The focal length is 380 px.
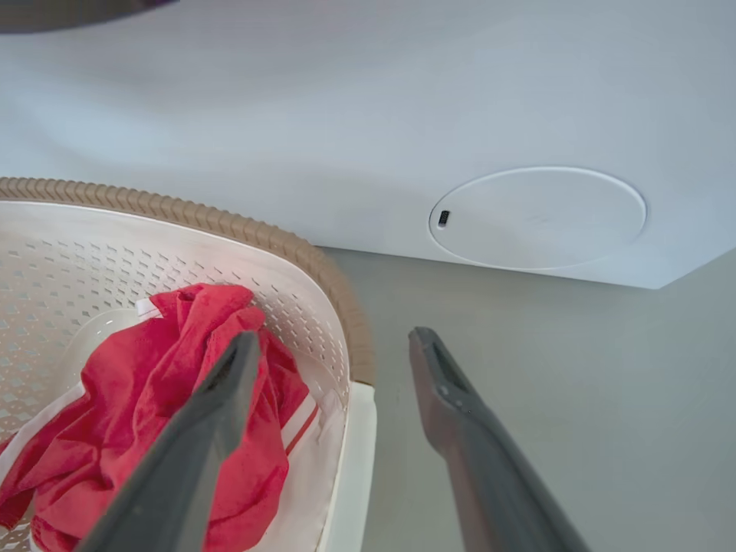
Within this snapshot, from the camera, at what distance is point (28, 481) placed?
19.3cm

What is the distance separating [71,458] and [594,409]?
1.107 feet

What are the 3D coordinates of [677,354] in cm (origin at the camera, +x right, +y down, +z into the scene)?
(21.7, 5.5, 27.7)

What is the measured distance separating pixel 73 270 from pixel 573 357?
1.140 feet

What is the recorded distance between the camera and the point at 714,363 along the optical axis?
0.901 feet

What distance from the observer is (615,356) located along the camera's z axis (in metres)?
0.28

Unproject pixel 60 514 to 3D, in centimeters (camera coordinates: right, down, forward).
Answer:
(-17.1, 13.4, 18.3)

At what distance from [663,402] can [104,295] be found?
395 millimetres

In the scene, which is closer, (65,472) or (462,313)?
(65,472)

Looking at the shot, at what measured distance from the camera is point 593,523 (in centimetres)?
24.3

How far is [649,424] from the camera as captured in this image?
10.34 inches

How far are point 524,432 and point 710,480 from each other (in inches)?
4.64

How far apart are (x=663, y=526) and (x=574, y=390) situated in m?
0.09

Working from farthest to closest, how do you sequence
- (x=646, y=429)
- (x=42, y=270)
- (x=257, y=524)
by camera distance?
(x=646, y=429) → (x=42, y=270) → (x=257, y=524)

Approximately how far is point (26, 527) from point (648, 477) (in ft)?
1.30

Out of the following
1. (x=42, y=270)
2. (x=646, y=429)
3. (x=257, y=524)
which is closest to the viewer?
(x=257, y=524)

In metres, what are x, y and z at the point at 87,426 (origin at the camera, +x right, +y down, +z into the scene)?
(-0.169, 0.092, 0.203)

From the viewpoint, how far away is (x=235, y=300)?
182 mm

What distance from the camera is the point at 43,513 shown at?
0.609 feet

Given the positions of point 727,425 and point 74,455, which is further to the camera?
point 727,425

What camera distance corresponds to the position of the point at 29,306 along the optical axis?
0.738 feet

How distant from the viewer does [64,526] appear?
0.18 metres
